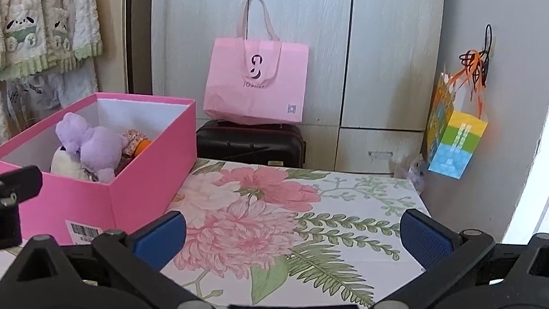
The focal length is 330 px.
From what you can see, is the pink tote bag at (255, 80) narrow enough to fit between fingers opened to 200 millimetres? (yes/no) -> No
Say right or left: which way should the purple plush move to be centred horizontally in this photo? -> Right
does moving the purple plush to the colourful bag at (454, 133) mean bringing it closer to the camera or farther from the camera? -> Farther
